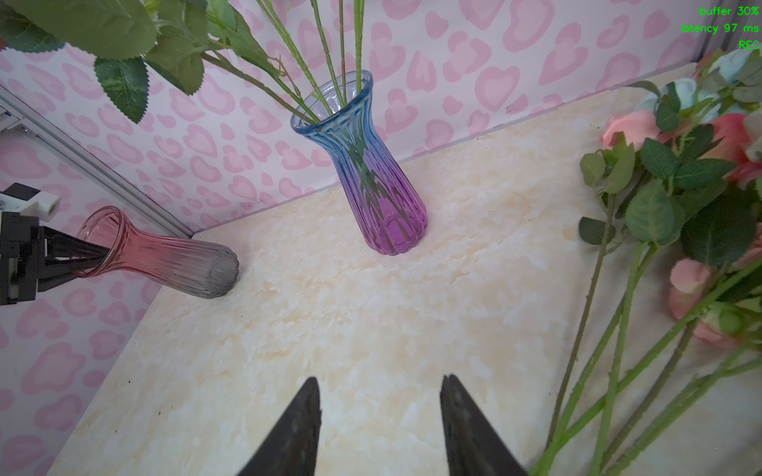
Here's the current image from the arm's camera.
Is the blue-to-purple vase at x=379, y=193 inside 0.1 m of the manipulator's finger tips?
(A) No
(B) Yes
(A)
